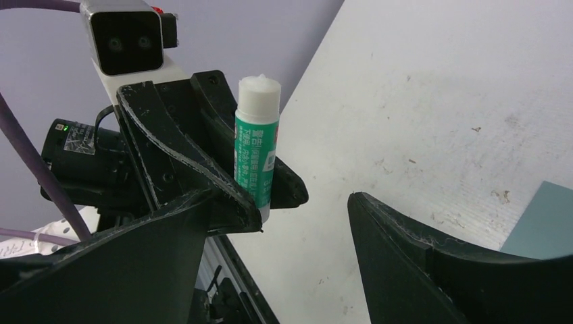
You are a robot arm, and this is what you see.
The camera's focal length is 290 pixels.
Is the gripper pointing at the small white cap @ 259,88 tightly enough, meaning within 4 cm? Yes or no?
no
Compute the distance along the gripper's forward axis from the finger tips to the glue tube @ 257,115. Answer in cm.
1.1 cm.
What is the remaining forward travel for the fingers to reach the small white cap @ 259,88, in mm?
Roughly 17 mm.
